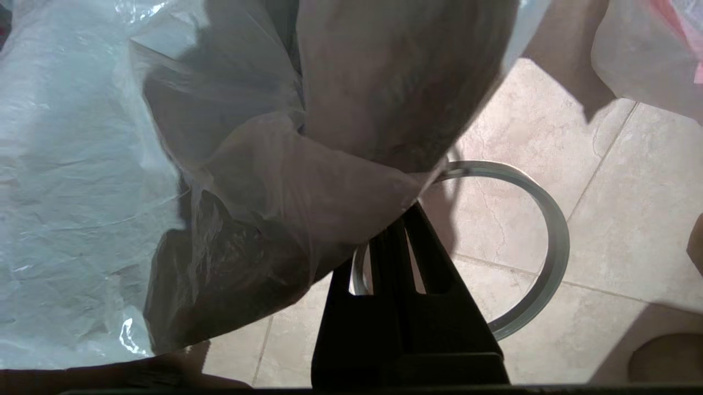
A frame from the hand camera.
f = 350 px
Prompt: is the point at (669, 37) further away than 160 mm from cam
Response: yes

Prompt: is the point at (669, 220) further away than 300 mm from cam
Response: yes

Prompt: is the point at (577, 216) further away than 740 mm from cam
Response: no

